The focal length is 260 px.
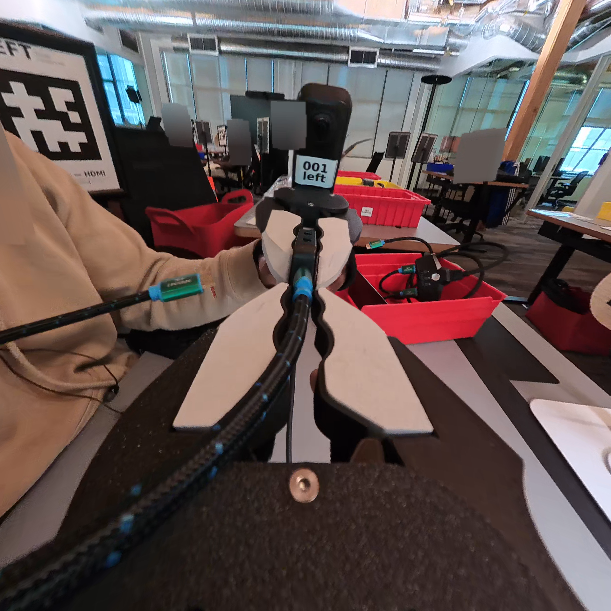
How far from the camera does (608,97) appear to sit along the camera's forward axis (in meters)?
3.953

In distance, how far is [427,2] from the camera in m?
4.026

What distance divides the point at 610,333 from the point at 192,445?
2.398 meters

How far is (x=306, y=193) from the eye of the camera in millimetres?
252

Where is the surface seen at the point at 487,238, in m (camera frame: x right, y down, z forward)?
(2.714, -0.995, 3.825)

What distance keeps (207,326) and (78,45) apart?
65.2 cm

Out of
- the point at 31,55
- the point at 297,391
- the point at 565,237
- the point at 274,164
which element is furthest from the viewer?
the point at 274,164

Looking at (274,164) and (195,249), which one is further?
(274,164)

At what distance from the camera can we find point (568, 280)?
2.694m

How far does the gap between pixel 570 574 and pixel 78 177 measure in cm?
103.0

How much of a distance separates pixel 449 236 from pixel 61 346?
3.425ft

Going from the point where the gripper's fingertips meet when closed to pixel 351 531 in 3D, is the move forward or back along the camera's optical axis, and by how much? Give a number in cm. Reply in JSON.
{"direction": "back", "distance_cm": 10.0}

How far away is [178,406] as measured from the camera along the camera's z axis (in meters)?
0.068

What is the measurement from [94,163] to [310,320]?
2.164 feet

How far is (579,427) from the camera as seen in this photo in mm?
353

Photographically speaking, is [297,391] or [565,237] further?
[565,237]

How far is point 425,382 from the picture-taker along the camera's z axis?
0.249ft

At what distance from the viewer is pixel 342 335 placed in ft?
0.308

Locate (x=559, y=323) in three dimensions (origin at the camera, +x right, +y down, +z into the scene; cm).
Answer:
(165.4, 11.9, 166.8)

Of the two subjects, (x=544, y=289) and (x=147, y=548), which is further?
(x=544, y=289)

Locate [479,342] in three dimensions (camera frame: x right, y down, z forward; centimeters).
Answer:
(34.3, 7.3, 50.6)

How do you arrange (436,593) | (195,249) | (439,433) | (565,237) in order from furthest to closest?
(565,237) > (195,249) > (439,433) > (436,593)

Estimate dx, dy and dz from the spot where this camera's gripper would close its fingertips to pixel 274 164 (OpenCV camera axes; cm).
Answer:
(-35.0, -158.6, 275.9)

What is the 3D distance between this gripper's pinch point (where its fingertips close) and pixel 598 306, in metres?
0.418

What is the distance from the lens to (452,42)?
15.382ft

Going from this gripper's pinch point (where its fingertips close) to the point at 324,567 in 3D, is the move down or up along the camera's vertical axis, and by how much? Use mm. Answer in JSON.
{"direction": "down", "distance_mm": 49}

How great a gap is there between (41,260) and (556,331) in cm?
241.2
